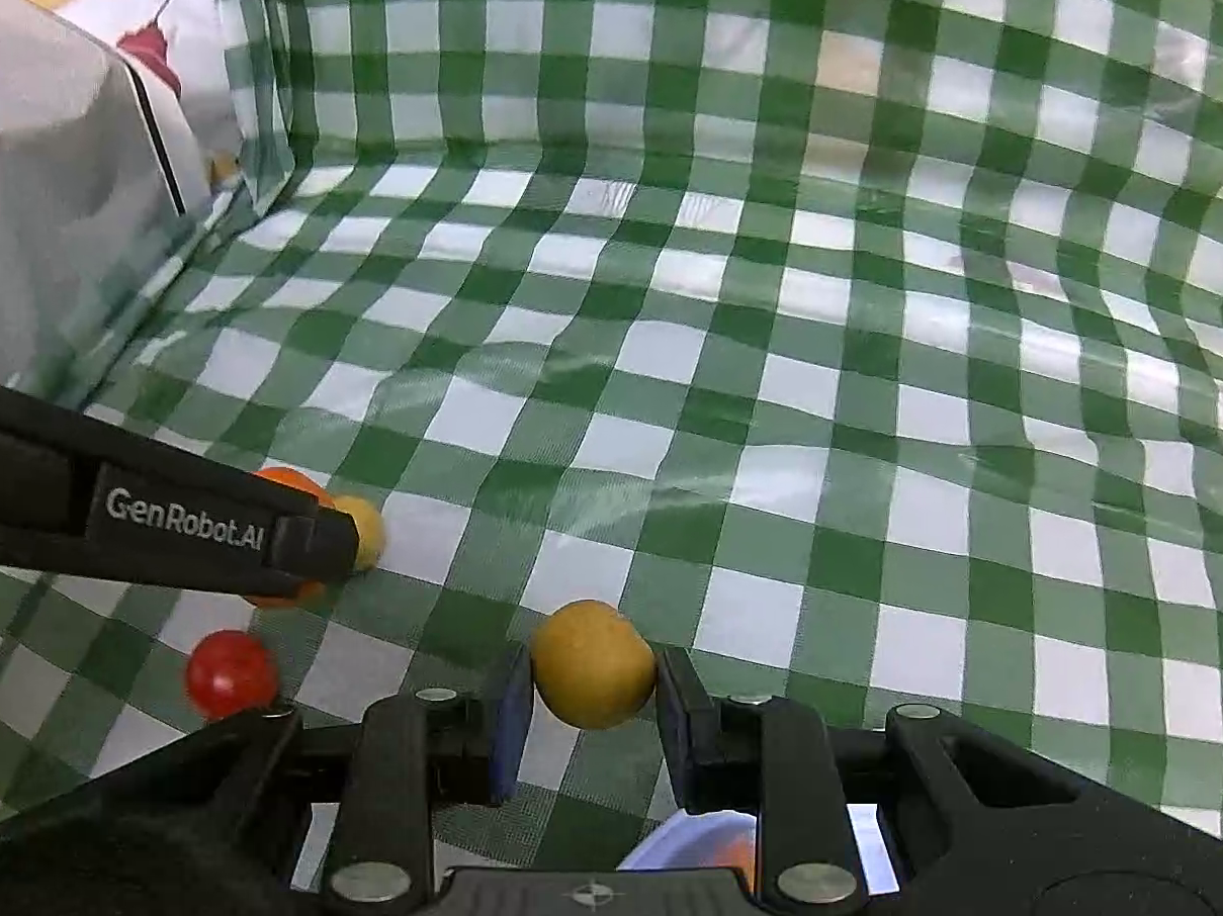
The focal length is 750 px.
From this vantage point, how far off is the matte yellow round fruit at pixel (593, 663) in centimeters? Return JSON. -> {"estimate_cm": 12.4}
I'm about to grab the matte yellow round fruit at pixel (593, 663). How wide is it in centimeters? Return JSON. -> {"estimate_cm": 2.0}
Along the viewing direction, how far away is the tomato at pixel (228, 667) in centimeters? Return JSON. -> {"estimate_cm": 20.5}
